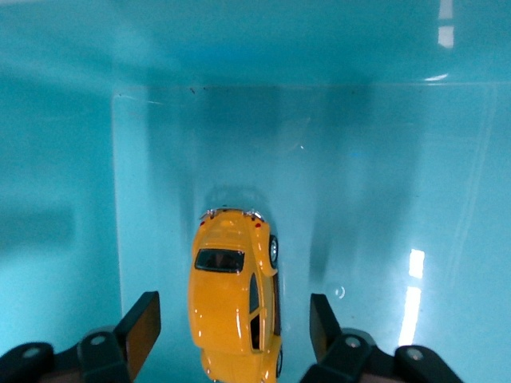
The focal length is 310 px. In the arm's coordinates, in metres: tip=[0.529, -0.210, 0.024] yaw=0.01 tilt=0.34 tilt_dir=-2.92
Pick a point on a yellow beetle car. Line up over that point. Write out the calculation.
Yellow beetle car: at (233, 299)
Spot straight below the gripper: (237, 305)
Gap right in the picture: about 0.003 m
Gap up in the picture: about 0.011 m
Picture right, in the arm's axes = (cos(yaw), sin(yaw)) = (cos(0.01), sin(0.01)) = (1.000, 0.010)
Picture up, in the arm's axes = (-sin(yaw), cos(yaw)) = (-0.010, 1.000)
Move = gap right * picture right + gap up * picture up = 0.003 * (1.000, 0.010) + 0.011 * (-0.010, 1.000) = (0.003, 0.011) m
New position = tip + move = (0.529, -0.210) + (0.003, 0.011) = (0.532, -0.199) m
Length of the move = sqrt(0.003^2 + 0.011^2) = 0.011 m
Lined up already (within 0.02 m)? 0.011 < 0.02, so yes
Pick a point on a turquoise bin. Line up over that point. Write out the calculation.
Turquoise bin: at (383, 200)
Spot straight below the gripper: (237, 305)
Gap right in the picture: about 0.071 m
Gap up in the picture: about 0.056 m
Picture right, in the arm's axes = (cos(yaw), sin(yaw)) = (cos(0.01), sin(0.01)) = (1.000, 0.010)
Picture up, in the arm's axes = (-sin(yaw), cos(yaw)) = (-0.010, 1.000)
Move = gap right * picture right + gap up * picture up = 0.071 * (1.000, 0.010) + 0.056 * (-0.010, 1.000) = (0.070, 0.057) m
New position = tip + move = (0.529, -0.210) + (0.070, 0.057) = (0.599, -0.153) m
Length of the move = sqrt(0.070^2 + 0.057^2) = 0.090 m
Lined up already (within 0.02 m)? 0.090 >= 0.02, so no
